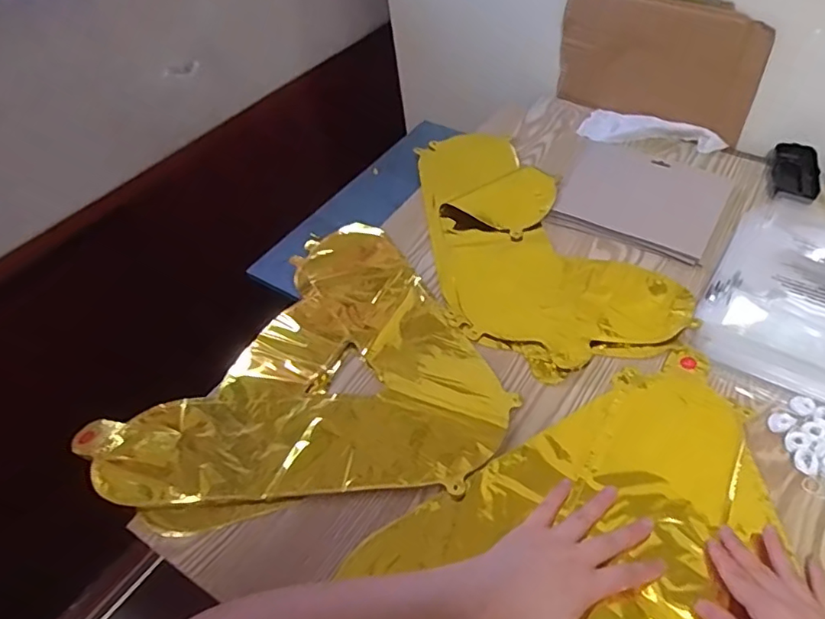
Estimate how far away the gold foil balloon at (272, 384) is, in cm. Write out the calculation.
Endpoints: (104, 499), (404, 255)
True size ≈ 39.0 cm
Size in pixels = sqrt((404 - 104)^2 + (499 - 255)^2) = 387 px
Focal length ≈ 570 px
Depth = focal length * true size / size in pixels = 570 * 39.0 / 387 = 57.4 cm
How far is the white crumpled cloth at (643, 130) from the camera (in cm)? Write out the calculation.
Endpoints: (578, 127), (728, 146)
True size ≈ 21.5 cm
Size in pixels = sqrt((728 - 578)^2 + (146 - 127)^2) = 151 px
Depth = focal length * true size / size in pixels = 570 * 21.5 / 151 = 81.2 cm
